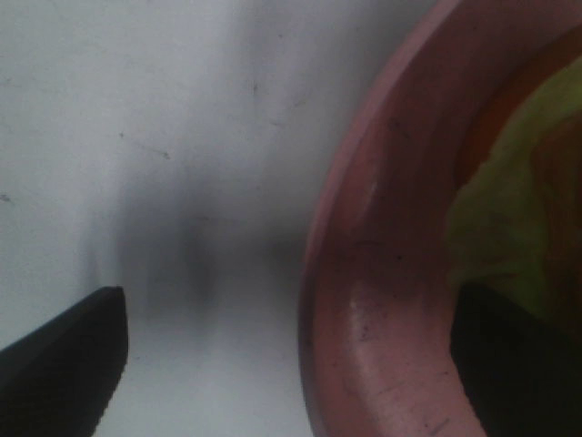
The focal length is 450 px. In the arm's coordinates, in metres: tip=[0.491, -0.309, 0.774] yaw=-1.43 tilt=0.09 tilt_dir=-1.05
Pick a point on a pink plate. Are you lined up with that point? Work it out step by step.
Pink plate: pixel (364, 273)
Going straight down, the gripper lands at: (285, 284)
Offset right in the image ≈ 0.021 m
Offset up in the image ≈ 0.010 m
Image right, in the arm's axes = (cos(yaw), sin(yaw)) = (cos(-1.43), sin(-1.43)) = (0.140, -0.990)
Image up, in the arm's axes = (-sin(yaw), cos(yaw)) = (0.990, 0.140)
Move = offset right × image right + offset up × image up = 0.021 × (0.140, -0.990) + 0.010 × (0.990, 0.140) = (0.013, -0.019) m
New position = tip + move = (0.491, -0.309) + (0.013, -0.019) = (0.504, -0.328) m
Length of the move = √(0.013² + (-0.019)²) = 0.023 m
Lined up (within 0.02 m)? 0.023 ≥ 0.02, so no
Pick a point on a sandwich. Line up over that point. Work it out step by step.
Sandwich: pixel (509, 208)
Going straight down, the gripper lands at: (285, 284)
Offset right in the image ≈ 0.053 m
Offset up in the image ≈ 0.031 m
Image right, in the arm's axes = (cos(yaw), sin(yaw)) = (cos(-1.43), sin(-1.43)) = (0.140, -0.990)
Image up, in the arm's axes = (-sin(yaw), cos(yaw)) = (0.990, 0.140)
Move = offset right × image right + offset up × image up = 0.053 × (0.140, -0.990) + 0.031 × (0.990, 0.140) = (0.038, -0.048) m
New position = tip + move = (0.491, -0.309) + (0.038, -0.048) = (0.529, -0.357) m
Length of the move = √(0.038² + (-0.048)²) = 0.061 m
Already lined up (within 0.02 m)? 0.061 ≥ 0.02, so no
